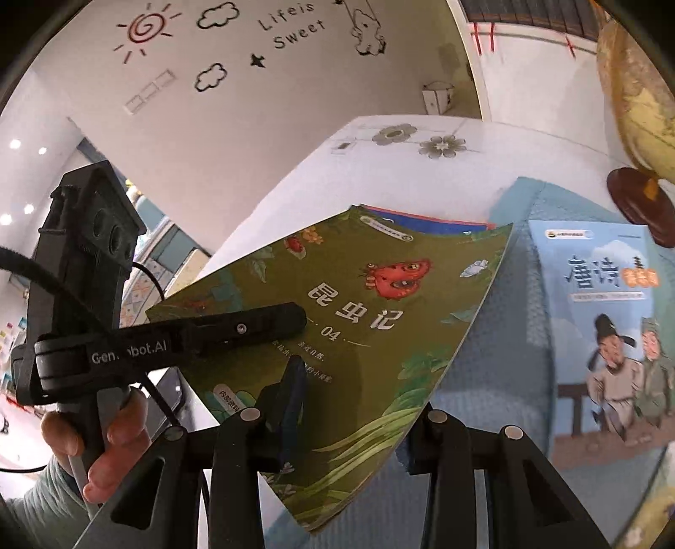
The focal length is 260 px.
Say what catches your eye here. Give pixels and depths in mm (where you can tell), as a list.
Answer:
- light-blue picture book (603, 330)
- blue-grey mat (506, 338): 161 mm

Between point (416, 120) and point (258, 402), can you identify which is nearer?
point (258, 402)

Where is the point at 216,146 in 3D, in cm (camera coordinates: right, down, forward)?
(-57.7, -71.0, 97.3)

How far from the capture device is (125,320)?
1.075 metres

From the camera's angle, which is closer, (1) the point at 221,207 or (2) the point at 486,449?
(2) the point at 486,449

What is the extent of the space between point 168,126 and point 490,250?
4.212 ft

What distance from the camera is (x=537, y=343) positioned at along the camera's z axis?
0.485 feet

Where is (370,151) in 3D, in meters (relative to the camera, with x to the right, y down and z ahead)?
(0.051, -0.246, 0.390)

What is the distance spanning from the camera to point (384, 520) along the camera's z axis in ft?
0.425

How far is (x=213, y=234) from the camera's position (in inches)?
46.81

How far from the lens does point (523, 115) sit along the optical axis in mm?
262

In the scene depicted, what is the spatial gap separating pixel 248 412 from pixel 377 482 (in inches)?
4.96

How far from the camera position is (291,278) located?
0.610 feet

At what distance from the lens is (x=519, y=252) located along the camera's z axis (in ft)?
0.615

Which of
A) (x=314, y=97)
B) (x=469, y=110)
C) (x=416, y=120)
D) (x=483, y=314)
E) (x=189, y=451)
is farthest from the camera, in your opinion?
(x=469, y=110)

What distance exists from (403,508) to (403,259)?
184 millimetres

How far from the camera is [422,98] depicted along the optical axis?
1648 mm

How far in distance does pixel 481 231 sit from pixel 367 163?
243 mm
